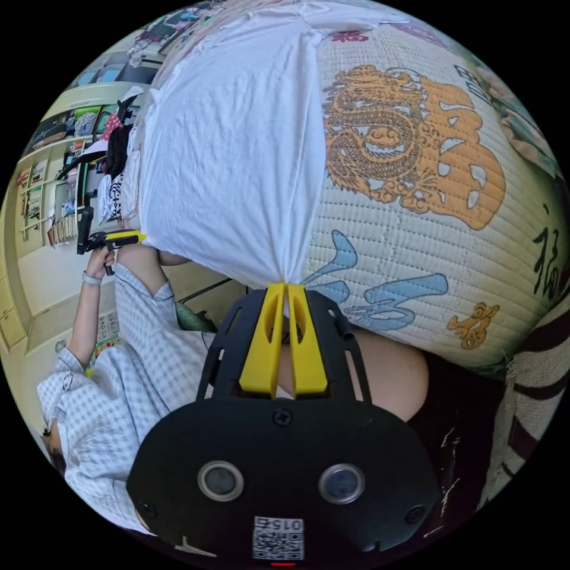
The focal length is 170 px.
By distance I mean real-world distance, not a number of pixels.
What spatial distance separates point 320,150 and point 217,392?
6.94 inches

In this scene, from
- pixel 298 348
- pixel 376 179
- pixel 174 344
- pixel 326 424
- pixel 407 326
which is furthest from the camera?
pixel 174 344

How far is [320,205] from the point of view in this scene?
0.128m

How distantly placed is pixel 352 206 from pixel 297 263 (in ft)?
0.234

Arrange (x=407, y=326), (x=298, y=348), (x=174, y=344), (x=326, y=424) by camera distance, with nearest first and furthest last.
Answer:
(x=326, y=424) < (x=298, y=348) < (x=407, y=326) < (x=174, y=344)

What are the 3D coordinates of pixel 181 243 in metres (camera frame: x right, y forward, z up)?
(-0.192, 0.266, 0.086)

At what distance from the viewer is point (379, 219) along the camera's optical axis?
0.109 m

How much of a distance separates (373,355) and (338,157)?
0.181m

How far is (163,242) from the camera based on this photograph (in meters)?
0.311

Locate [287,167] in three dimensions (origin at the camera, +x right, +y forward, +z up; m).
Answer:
(0.001, 0.130, 0.112)

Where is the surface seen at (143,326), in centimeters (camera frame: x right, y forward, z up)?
(-29.1, 26.2, -7.4)

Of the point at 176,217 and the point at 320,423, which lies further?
the point at 176,217

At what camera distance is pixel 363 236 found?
11.9cm

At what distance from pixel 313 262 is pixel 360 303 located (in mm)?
57

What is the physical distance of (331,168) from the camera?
113mm

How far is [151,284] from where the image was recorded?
0.352 m

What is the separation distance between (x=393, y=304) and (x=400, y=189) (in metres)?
0.093

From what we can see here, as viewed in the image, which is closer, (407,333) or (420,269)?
(420,269)

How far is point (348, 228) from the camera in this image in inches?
4.85

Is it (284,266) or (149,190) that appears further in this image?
(149,190)

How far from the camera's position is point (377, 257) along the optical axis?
11.9 centimetres

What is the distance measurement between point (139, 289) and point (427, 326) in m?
0.536

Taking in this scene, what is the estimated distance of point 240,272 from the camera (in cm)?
21.4
